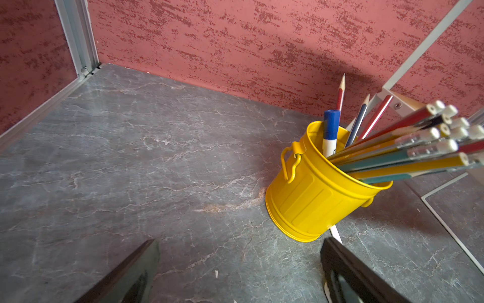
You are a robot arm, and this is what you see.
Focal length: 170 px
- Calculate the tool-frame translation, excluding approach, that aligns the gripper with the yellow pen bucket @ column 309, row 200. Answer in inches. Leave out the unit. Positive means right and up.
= (2.9, -1.5)
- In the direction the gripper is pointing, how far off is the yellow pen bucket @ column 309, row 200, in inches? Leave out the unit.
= 3.0
